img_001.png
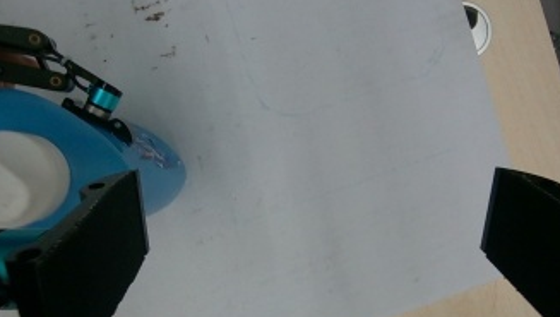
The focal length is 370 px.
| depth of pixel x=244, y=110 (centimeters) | 32.2 |
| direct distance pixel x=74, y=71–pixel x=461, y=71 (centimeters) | 31.1 |
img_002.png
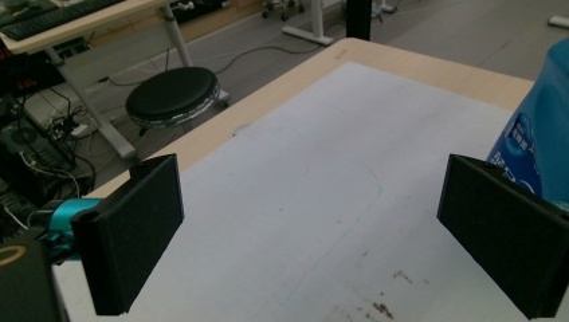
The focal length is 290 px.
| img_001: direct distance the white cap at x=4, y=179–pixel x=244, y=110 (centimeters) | 22.3 |
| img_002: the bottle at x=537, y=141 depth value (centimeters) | 18.0 |
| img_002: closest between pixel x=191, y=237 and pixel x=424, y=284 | pixel x=424, y=284 |
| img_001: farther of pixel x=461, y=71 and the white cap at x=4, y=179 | pixel x=461, y=71 |
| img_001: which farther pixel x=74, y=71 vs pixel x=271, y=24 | pixel x=271, y=24 |
